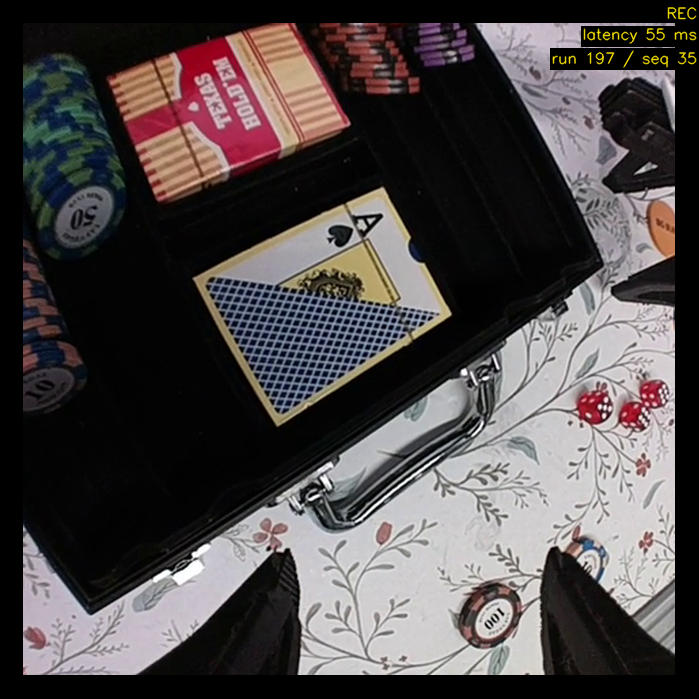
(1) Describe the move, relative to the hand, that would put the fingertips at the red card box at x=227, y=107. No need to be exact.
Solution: left 8 cm, up 10 cm and forward 13 cm
